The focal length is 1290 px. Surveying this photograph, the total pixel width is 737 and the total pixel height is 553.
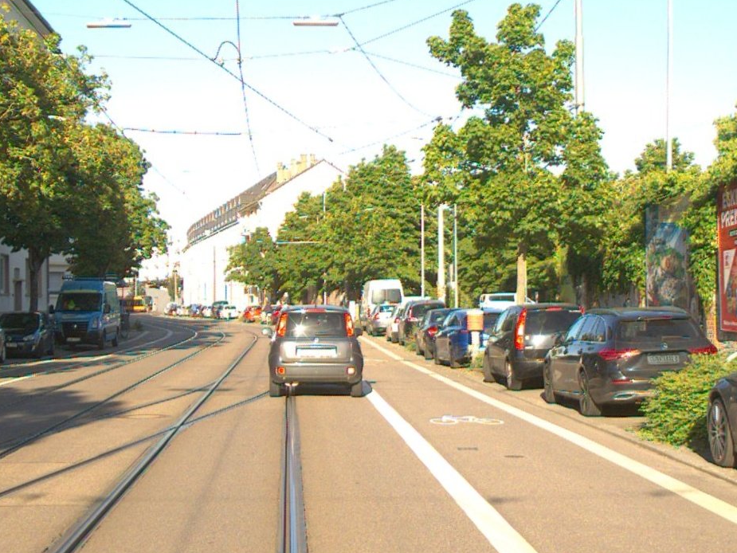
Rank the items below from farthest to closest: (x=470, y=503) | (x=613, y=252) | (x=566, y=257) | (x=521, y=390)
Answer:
(x=566, y=257) → (x=613, y=252) → (x=521, y=390) → (x=470, y=503)

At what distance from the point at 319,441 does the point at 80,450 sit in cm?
269

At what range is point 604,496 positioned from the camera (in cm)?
1052

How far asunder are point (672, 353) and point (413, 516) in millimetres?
8748

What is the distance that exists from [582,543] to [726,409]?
14.9 ft

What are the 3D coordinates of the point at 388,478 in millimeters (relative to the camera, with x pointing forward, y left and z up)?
(11549, -175, -1732)

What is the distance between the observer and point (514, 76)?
91.8 ft

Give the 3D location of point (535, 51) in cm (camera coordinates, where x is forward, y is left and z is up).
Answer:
(3016, -390, 499)

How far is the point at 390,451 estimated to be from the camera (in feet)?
44.6

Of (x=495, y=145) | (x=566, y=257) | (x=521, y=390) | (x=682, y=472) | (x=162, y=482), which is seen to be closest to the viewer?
(x=162, y=482)

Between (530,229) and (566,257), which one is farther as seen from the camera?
(566,257)

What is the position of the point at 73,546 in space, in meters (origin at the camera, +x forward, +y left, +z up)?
(8.30, 1.92, -1.67)

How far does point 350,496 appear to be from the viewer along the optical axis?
10340 millimetres

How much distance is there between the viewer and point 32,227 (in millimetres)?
43571

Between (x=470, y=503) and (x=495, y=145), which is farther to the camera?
(x=495, y=145)

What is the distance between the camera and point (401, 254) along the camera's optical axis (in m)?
74.2

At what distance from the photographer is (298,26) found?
37312 mm

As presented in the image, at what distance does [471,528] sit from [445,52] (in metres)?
21.5

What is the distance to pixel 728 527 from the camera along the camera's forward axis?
9085 mm

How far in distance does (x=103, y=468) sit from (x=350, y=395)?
1003 centimetres

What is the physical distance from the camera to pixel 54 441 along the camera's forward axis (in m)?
14.7

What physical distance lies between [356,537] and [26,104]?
2499cm

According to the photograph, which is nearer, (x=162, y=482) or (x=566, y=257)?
(x=162, y=482)
